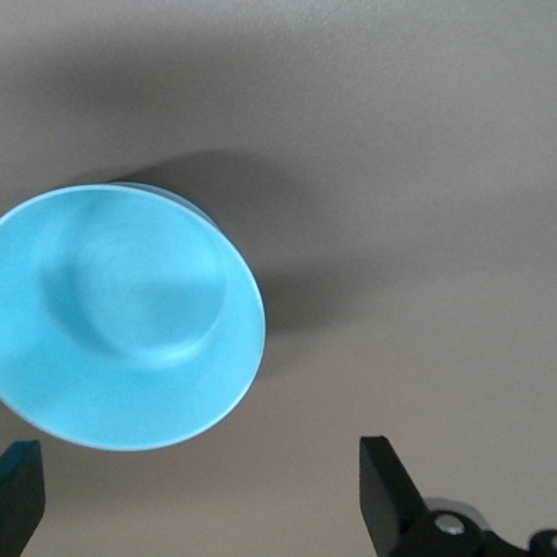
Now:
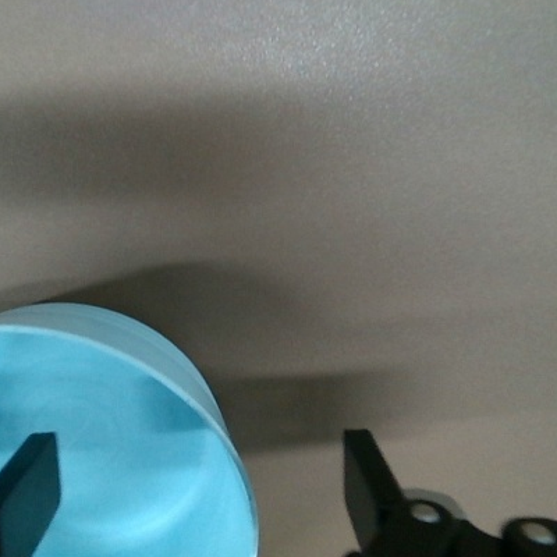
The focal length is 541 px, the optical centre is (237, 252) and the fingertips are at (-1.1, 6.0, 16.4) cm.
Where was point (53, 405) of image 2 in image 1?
[116, 259]
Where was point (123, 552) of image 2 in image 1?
[166, 370]
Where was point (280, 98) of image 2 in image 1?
[273, 24]
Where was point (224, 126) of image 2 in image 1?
[234, 48]
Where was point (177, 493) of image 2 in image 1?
[205, 325]
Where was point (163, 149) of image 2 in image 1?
[189, 67]
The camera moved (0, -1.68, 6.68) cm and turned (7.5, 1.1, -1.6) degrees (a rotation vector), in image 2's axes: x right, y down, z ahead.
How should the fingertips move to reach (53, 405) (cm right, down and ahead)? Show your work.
In image 1: (116, 259)
Lens distortion: small
Corrected for the turn = (116, 259) rotated by (-7.5, -1.1, 1.6) degrees = (103, 327)
Shift in y = 327 - 405 = -78 px
Pixels from centre = 327 - 252 = 75 px
Depth = (focal length · move down - pixels from centre · move ahead) / shift = (541 · (-1.68) - 75 · 6.68) / (-78) = (-908.88 - 501) / (-78) = -1409.88 / (-78) = 18.1 cm
Right of the camera = (x - centre x) · depth / focal length = (53 - 237) · 18.1 / 541 = -6.2 cm
Down from the camera = (y - centre y) · depth / focal length = (405 - 252) · 18.1 / 541 = 5.1 cm
From the fingertips = (right, down, depth) - fingertips = (-6.2, 5.1, 18.1) - (-1.1, 6.0, 16.4) = (-5.1, -0.9, 1.7) cm
Between the fingers? no
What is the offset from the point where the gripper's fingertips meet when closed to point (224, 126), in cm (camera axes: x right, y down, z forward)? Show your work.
In image 1: (234, 48)
Lens distortion: small
Corrected for the turn = (234, 48) rotated by (-7.5, -1.1, 1.6) degrees = (228, 125)
Shift in x = 228 - 224 = 4 px, too small to triangulate
Depth by eye ≈ 15.8 cm
Right of the camera = (x - centre x) · depth / focal length = (224 - 237) · 15.8 / 541 = -0.4 cm
Down from the camera = (y - centre y) · depth / focal length = (126 - 252) · 15.8 / 541 = -3.7 cm
From the fingertips = (right, down, depth) - fingertips = (-0.4, -3.7, 15.8) - (-1.1, 6.0, 16.4) = (0.7, -9.7, -0.6) cm
Between the fingers? no
